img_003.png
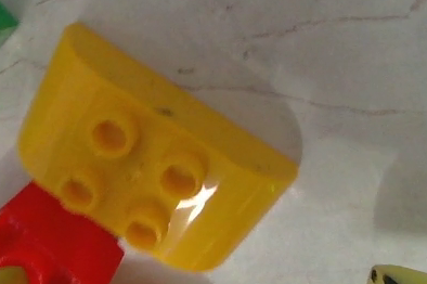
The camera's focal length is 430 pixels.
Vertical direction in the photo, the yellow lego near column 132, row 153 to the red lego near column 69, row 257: down.
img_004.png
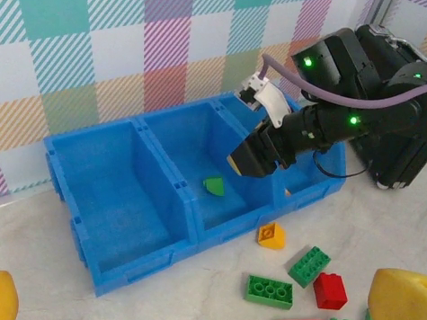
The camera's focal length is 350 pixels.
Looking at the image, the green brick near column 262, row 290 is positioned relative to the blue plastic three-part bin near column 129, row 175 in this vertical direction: down.
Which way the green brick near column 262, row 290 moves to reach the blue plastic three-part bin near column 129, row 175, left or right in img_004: left.
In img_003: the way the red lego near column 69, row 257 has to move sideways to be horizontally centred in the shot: right.
